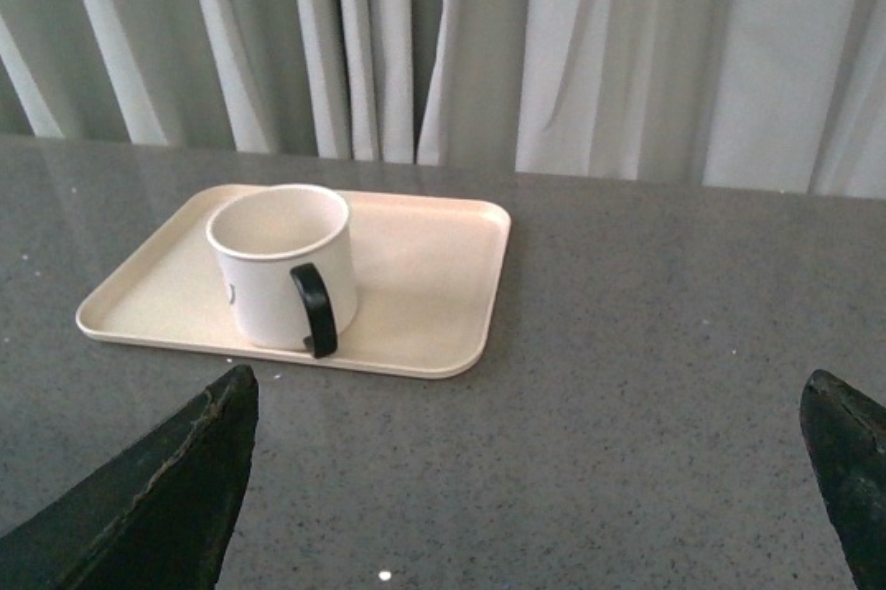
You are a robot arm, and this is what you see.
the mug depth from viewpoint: 496 mm
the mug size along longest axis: 119 mm
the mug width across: 84 mm
